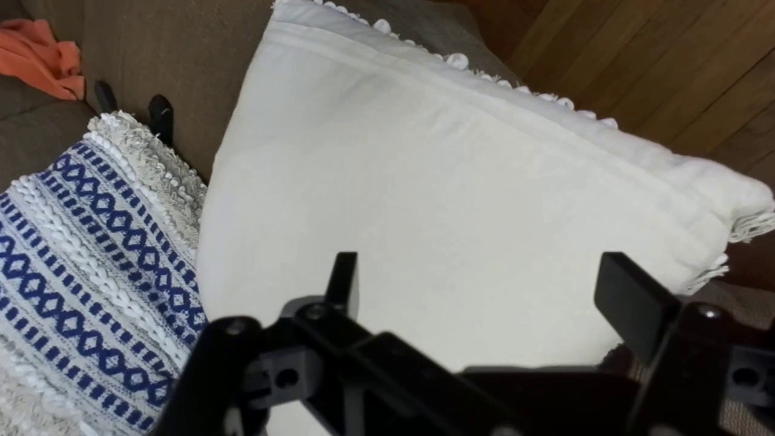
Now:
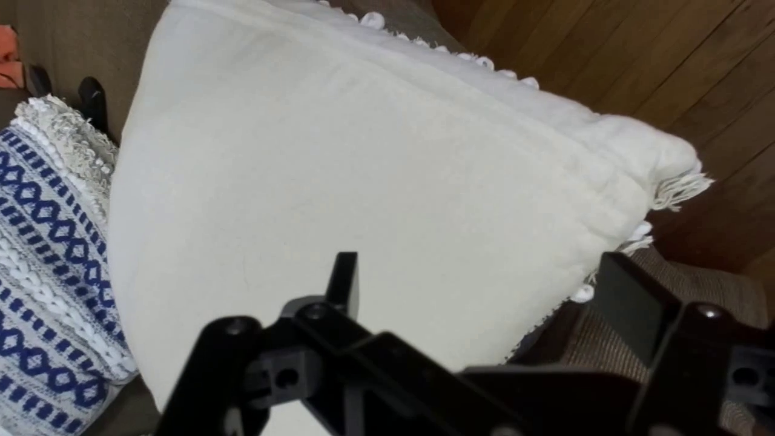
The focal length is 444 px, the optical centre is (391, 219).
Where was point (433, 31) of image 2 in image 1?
[485, 56]
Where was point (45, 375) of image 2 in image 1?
[121, 375]
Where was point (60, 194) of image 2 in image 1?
[132, 204]
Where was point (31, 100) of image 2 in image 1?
[103, 116]
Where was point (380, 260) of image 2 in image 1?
[482, 283]
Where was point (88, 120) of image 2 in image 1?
[157, 135]
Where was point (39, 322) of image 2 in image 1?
[116, 325]
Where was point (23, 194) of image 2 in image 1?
[98, 204]
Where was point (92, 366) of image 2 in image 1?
[163, 367]
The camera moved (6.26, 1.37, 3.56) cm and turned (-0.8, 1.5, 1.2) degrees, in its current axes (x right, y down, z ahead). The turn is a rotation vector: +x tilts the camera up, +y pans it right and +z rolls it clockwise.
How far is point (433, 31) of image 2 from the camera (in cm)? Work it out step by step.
Same point in image 1: (485, 56)
Lens distortion: small
Corrected for the turn = (485, 56) rotated by (0.8, -1.5, -1.2) degrees = (470, 48)
Disparity in x = 470 - 433 = 37 px
Pixels from centre = 470 - 391 = 79 px
Depth = (focal length * move right - pixels from centre * move ahead) / disparity = (444 * 6.26 - 79 * 3.56) / 37 = (2779.44 - 281.24) / 37 = 2498.2 / 37 = 67.5 cm
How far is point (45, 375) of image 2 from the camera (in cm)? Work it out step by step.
Same point in image 1: (121, 375)
Lens distortion: small
Corrected for the turn = (121, 375) rotated by (0.8, -1.5, -1.2) degrees = (110, 376)
Disparity in x = 110 - 45 = 65 px
Pixels from centre = 110 - 391 = -281 px
Depth = (focal length * move right - pixels from centre * move ahead) / disparity = (444 * 6.26 - (-281) * 3.56) / 65 = (2779.44 - (-1000.36)) / 65 = 3779.8 / 65 = 58.2 cm
